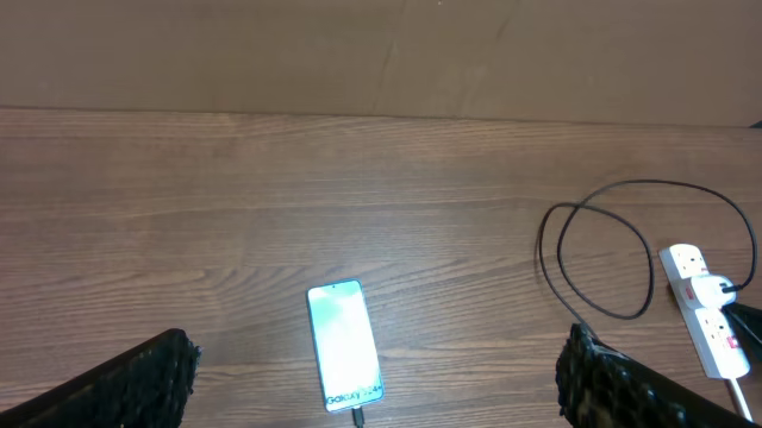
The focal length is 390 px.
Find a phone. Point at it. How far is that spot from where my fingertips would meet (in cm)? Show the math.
Where the fingertips would meet: pixel (378, 351), depth ≈ 9.5 cm
Phone: pixel (342, 334), depth ≈ 51.3 cm
Ahead = object depth − fingertip depth = 51.3 − 9.5 = 41.8 cm
Right of the fingertips ≈ -5.2 cm
Down from the fingertips ≈ 12.5 cm
Distance = √(ahead² + right² + down²) = √(41.8² + (-5.2)² + 12.5²) = 43.9 cm
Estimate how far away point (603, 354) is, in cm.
8.2
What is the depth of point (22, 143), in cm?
54.1
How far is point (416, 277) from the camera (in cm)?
56.8
